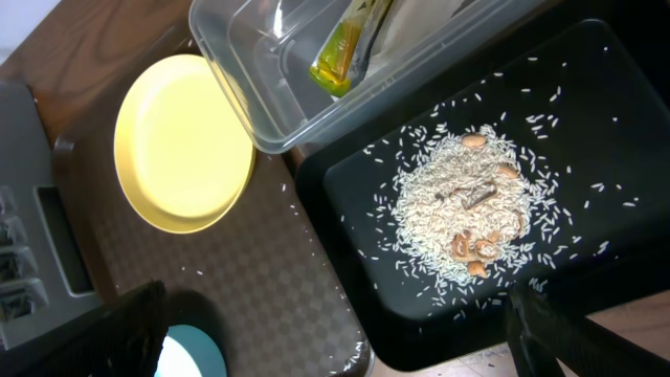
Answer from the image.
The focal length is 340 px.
Prompt: Tell me how far into the scene the surface at (445, 237) sits, measured from the camera. Answer in m. Format: JSON
Response: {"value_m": 0.278}

Prompt: Find which of the surface at (199, 339) and the surface at (149, 315) lies farther from the camera. Format: JSON
Response: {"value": "surface at (199, 339)"}

Prompt: the depth at the surface at (337, 73)? Answer in m. Format: JSON
Response: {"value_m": 0.265}

Prompt: How far back from the lens is the surface at (266, 88)? Answer in m. Format: JSON
Response: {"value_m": 0.308}

Prompt: Is the surface at (511, 137) more distant from the camera than 0.1 m? Format: JSON
Response: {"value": true}

Prompt: Based on this photo, what's the distance between the surface at (95, 328) and the surface at (337, 73)? Answer in m. Format: JSON
Response: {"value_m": 0.235}

